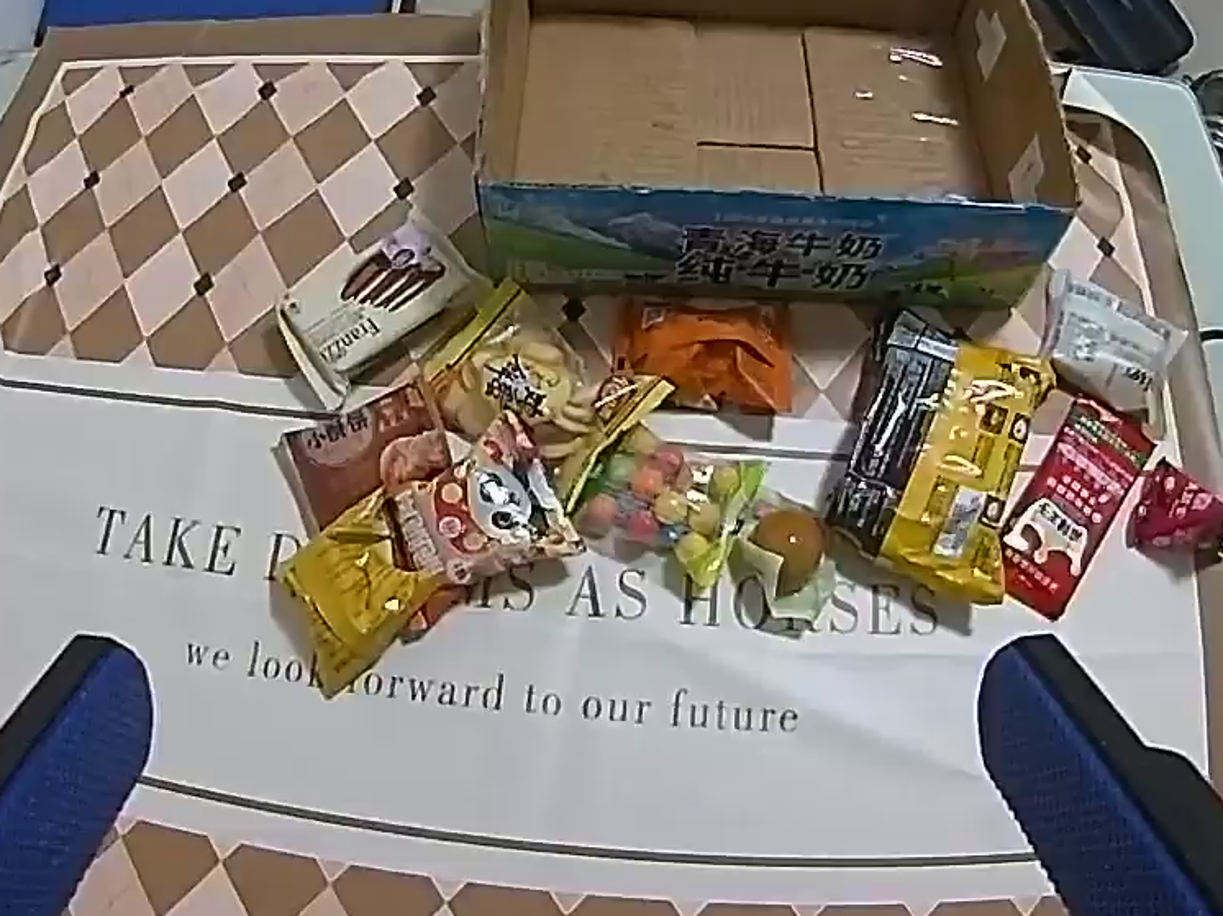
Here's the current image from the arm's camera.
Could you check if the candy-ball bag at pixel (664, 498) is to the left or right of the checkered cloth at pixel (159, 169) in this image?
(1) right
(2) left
(1) right
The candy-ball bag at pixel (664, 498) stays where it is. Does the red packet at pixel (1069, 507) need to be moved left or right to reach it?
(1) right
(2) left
(2) left
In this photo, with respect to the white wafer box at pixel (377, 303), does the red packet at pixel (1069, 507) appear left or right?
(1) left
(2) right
(2) right
